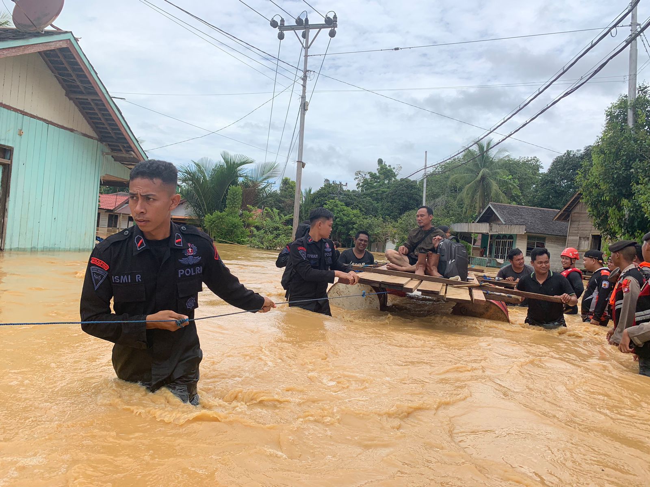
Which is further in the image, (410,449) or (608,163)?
(608,163)

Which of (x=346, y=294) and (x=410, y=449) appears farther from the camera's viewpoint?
(x=346, y=294)

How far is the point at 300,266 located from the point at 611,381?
3218mm

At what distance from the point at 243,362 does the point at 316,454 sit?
5.57 feet

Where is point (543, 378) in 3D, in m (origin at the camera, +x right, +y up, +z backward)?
(1.96, -1.21, -4.26)

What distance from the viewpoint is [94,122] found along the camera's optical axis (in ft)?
40.7

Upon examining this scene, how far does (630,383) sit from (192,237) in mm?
4080

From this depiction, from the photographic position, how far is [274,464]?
230cm

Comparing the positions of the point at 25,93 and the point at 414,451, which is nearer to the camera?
the point at 414,451

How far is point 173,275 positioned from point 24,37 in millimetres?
8701

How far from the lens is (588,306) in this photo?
851cm

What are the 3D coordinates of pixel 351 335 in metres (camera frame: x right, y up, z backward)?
(0.30, -1.04, -5.37)

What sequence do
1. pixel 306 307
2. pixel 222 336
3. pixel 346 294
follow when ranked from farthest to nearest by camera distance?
pixel 346 294, pixel 306 307, pixel 222 336

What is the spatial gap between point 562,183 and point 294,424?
114 ft

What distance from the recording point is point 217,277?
9.43 ft

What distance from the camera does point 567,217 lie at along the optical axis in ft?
72.5

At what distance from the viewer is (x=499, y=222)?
2680cm

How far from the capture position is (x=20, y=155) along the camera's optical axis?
34.2 ft

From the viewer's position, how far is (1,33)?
873cm

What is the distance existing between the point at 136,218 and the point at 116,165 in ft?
40.8

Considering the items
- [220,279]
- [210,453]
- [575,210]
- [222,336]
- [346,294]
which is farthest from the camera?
[575,210]

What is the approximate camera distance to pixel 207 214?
27.5 m

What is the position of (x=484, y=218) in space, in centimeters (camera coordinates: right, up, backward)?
(962, 151, -2873)
